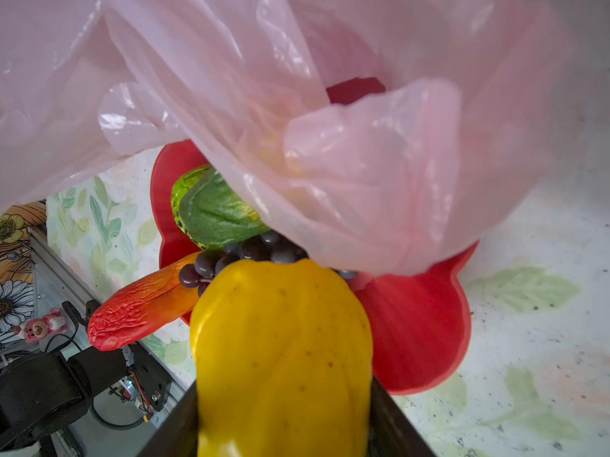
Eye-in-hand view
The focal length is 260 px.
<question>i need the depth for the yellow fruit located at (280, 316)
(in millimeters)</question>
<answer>71 mm</answer>
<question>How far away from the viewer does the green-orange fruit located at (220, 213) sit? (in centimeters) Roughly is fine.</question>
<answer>13 cm</answer>
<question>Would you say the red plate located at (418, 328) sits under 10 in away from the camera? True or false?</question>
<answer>true</answer>
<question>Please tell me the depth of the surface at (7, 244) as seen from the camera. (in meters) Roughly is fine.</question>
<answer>0.43 m</answer>
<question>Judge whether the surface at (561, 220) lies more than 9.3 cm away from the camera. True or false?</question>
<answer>true</answer>
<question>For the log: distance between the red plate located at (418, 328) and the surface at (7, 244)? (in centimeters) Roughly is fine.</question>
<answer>68 cm</answer>
